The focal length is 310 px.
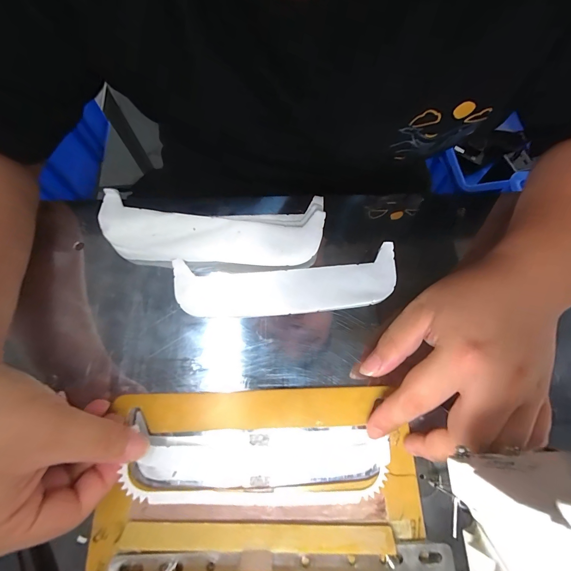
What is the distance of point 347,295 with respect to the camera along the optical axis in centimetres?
26.8

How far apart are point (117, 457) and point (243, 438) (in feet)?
0.277

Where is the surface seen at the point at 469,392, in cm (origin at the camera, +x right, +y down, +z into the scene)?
(11.1, 6.5, 18.5)

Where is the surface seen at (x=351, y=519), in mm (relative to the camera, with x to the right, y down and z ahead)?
(46, 162, 212)

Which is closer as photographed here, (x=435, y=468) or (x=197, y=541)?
(x=197, y=541)

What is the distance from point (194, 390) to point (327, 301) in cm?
13.3

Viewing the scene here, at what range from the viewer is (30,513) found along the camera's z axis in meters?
0.160

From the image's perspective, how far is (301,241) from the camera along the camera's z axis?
27.1 cm

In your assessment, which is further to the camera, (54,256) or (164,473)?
(54,256)

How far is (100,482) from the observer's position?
19.4 cm

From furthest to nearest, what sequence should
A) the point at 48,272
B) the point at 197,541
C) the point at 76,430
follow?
the point at 48,272 > the point at 197,541 > the point at 76,430

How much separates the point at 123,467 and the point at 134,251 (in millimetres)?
166

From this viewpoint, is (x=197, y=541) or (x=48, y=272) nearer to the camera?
(x=197, y=541)

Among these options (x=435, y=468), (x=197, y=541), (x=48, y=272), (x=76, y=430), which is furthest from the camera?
(x=48, y=272)

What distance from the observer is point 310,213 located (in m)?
0.281

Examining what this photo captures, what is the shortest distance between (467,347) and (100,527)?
0.875 feet

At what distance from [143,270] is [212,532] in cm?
21.1

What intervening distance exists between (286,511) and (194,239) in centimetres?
22.3

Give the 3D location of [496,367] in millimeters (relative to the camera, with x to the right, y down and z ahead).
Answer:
(123, 47, 177)

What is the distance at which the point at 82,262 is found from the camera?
284 mm

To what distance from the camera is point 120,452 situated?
19.5 centimetres

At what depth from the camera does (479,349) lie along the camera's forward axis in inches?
7.03

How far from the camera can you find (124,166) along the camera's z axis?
37.79 inches
